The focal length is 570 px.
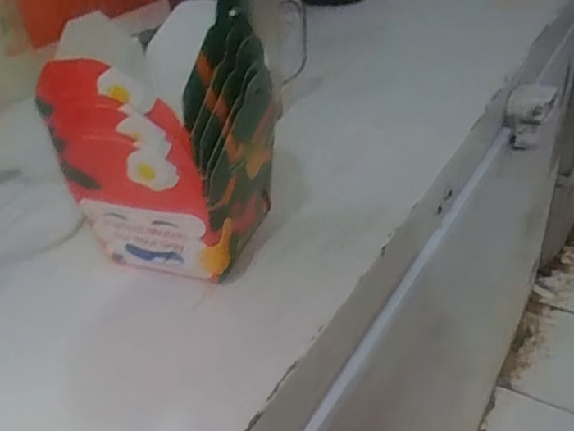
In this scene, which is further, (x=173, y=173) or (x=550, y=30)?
(x=550, y=30)

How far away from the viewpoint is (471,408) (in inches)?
68.29

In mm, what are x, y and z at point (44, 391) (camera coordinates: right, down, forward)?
(-134, 97, 316)

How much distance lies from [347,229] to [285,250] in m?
0.051

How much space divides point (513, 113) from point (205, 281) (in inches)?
17.60

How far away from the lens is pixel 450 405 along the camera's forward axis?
1.718m

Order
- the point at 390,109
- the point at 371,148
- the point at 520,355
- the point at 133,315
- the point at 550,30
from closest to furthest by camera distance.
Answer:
the point at 133,315 → the point at 550,30 → the point at 390,109 → the point at 371,148 → the point at 520,355

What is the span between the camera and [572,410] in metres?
1.272

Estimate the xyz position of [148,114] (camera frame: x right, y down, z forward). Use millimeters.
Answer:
(-73, -53, 299)

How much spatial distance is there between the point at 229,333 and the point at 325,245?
9.6 cm

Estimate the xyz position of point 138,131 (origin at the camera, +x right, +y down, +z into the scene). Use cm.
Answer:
(-8.0, -4.5, 30.7)

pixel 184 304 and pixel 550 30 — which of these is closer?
pixel 184 304

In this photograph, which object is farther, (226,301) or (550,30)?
(550,30)

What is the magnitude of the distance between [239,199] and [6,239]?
0.696ft

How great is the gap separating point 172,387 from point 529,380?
1.208 m

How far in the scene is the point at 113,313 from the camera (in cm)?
35.9

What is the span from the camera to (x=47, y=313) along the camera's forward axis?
14.43 inches

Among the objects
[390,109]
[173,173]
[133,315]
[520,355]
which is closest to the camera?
[173,173]

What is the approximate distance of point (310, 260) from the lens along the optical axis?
0.400 metres

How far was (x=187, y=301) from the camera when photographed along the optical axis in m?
0.376

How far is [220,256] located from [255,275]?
0.124ft

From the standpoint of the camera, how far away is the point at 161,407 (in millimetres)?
316

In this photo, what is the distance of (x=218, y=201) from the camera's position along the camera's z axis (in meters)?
0.338
